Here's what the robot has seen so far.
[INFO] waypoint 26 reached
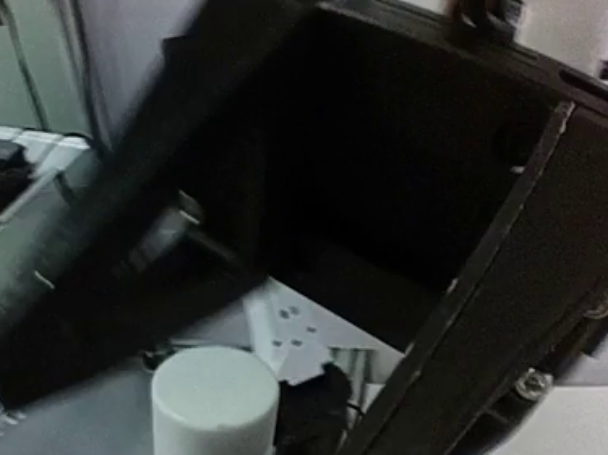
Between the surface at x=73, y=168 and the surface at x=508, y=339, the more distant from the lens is the surface at x=73, y=168.
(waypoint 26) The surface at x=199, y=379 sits 7 cm from the camera.
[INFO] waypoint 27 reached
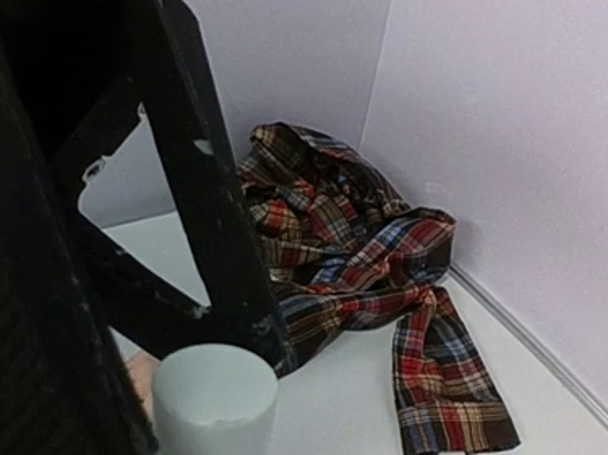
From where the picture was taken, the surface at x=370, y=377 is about 57 cm away.
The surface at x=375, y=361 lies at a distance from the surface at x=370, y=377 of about 3 cm.
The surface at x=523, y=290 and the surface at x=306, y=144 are 34 cm apart.
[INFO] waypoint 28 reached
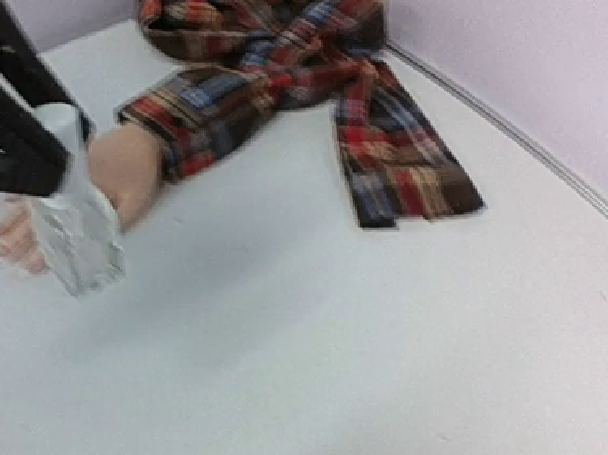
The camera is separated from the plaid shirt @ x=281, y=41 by 59 cm.
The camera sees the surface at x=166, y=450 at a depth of 34 cm.
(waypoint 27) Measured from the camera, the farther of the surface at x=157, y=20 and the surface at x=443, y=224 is the surface at x=443, y=224.
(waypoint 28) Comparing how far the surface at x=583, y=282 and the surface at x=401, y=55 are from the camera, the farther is the surface at x=401, y=55.
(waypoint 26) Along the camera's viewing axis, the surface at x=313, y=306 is 48 cm out.
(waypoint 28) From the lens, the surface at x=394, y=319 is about 44 cm away.
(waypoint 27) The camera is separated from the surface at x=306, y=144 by 73 cm.
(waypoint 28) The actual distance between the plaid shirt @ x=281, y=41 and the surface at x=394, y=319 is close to 33 cm.
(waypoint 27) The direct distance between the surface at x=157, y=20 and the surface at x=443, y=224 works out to 61 cm.
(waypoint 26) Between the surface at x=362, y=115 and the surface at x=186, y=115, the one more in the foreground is the surface at x=186, y=115.
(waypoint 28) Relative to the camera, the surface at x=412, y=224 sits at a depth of 51 cm.
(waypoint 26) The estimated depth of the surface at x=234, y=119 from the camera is 9 cm.
